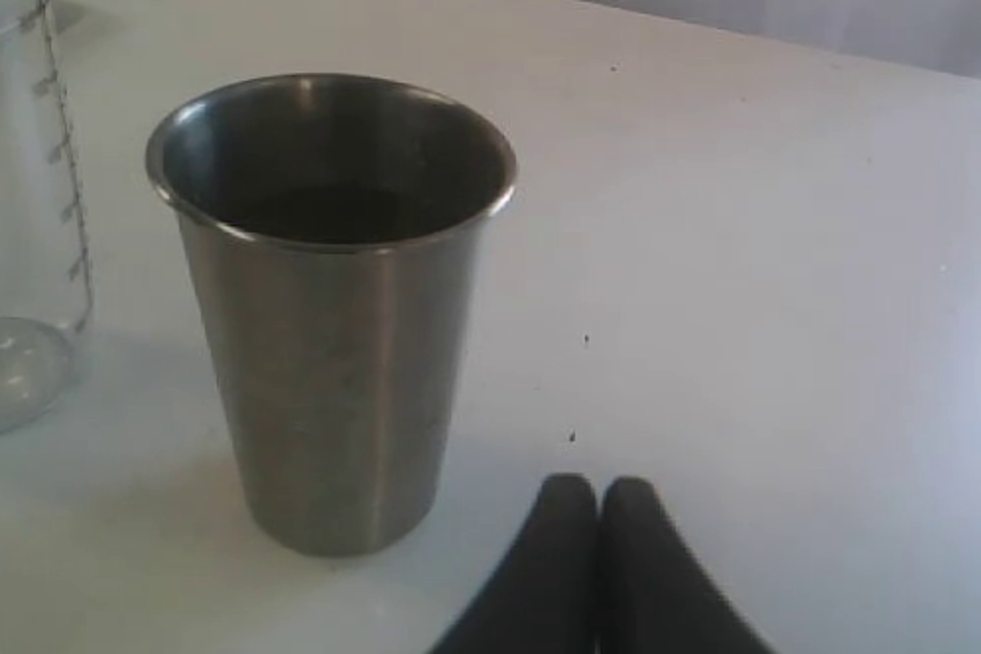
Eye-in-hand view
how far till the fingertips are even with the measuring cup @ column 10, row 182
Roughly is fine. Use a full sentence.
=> The remaining forward travel before the fingers are even with the measuring cup @ column 10, row 182 is 18 cm.
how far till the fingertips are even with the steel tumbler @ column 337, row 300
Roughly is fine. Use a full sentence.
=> The remaining forward travel before the fingers are even with the steel tumbler @ column 337, row 300 is 11 cm.
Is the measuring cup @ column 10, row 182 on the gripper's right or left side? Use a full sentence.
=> Relative to my fingers, the measuring cup @ column 10, row 182 is on my left.
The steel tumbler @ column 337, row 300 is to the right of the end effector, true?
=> no
